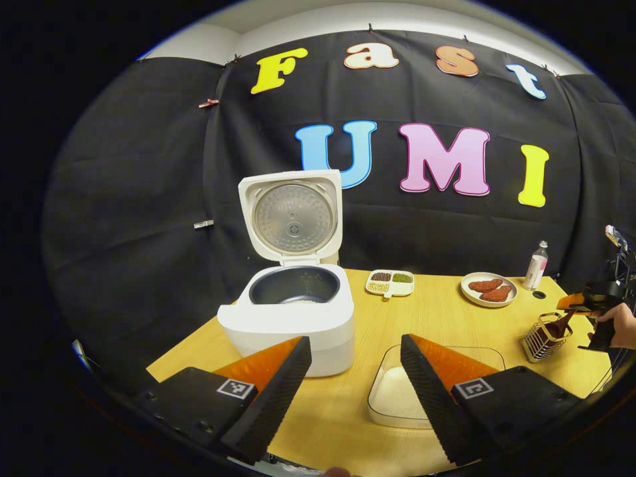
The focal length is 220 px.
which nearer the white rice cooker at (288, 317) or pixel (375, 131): white rice cooker at (288, 317)
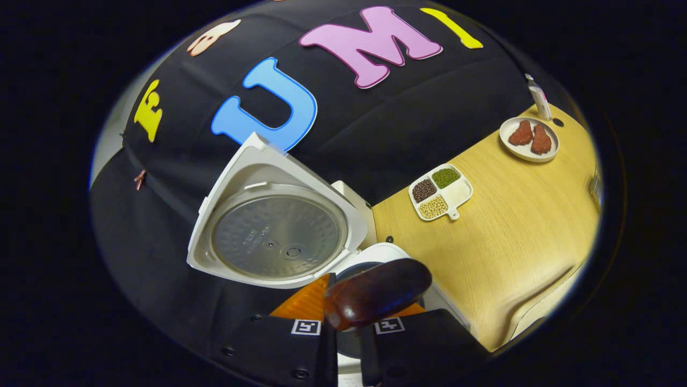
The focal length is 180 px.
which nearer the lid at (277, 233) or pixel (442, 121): lid at (277, 233)
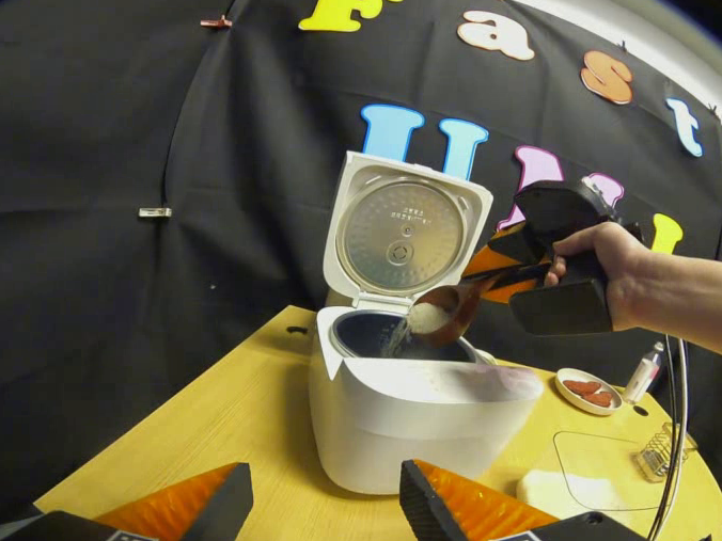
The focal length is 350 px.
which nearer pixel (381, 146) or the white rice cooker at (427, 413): white rice cooker at (427, 413)
